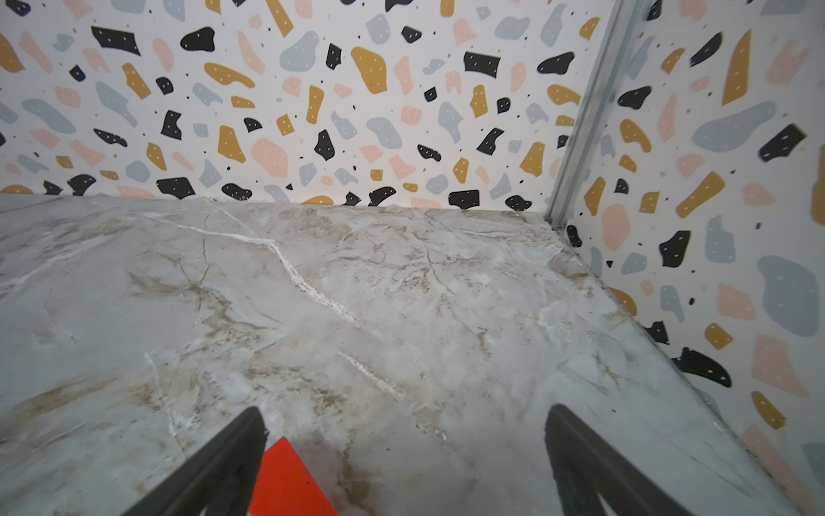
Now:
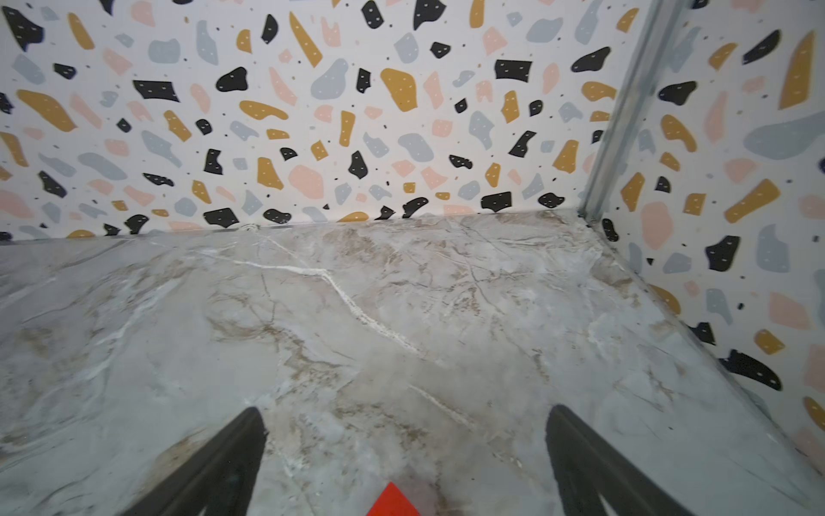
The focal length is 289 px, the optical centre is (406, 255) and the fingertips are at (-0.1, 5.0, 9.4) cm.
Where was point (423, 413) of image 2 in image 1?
[346, 379]
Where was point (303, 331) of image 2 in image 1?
[233, 293]
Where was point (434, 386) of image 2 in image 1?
[364, 354]
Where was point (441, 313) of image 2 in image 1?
[388, 288]
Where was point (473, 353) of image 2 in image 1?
[414, 326]
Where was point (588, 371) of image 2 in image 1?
[533, 351]
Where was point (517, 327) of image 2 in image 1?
[465, 307]
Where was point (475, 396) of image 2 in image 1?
[407, 366]
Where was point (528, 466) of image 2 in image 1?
[453, 439]
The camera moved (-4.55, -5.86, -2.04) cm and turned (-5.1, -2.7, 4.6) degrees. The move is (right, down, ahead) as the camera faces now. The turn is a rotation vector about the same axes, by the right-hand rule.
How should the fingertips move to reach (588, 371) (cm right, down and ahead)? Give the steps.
Match in image 1: (533, 351)
Lens distortion: small
With the camera's turn undone = (533, 351) rotated by (5.1, 2.7, -4.6) degrees = (553, 314)
Parallax in y = 314 - 371 = -57 px
Pixels from centre = 314 - 255 = 59 px
Depth = (focal length · move down - pixels from centre · move ahead) / parallax = (289 · (-5.86) - 59 · (-2.04)) / (-57) = (-1693.54 - (-120.36)) / (-57) = -1573.18 / (-57) = 27.6 cm
Right of the camera ≈ 17.4 cm
Down from the camera ≈ 10.3 cm
From the fingertips = (right, down, depth) - fingertips = (17.4, 10.3, 27.6) - (-0.1, 5.0, 9.4) = (17.5, 5.3, 18.2) cm
Between the fingers? no
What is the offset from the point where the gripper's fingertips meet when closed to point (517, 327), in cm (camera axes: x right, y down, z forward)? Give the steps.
Match in image 1: (465, 307)
Lens distortion: small
With the camera's turn undone = (465, 307) rotated by (5.1, 2.7, -4.6) degrees = (482, 276)
Parallax in y = 276 - 327 = -51 px
Pixels from centre = 276 - 255 = 21 px
Depth = (focal length · move down - pixels from centre · move ahead) / parallax = (289 · (-5.86) - 21 · (-2.04)) / (-51) = (-1693.54 - (-42.84)) / (-51) = -1650.7 / (-51) = 32.4 cm
Right of the camera ≈ 12.4 cm
Down from the camera ≈ 7.6 cm
From the fingertips = (right, down, depth) - fingertips = (12.4, 7.6, 32.4) - (-0.1, 5.0, 9.4) = (12.5, 2.6, 23.0) cm
Between the fingers? no
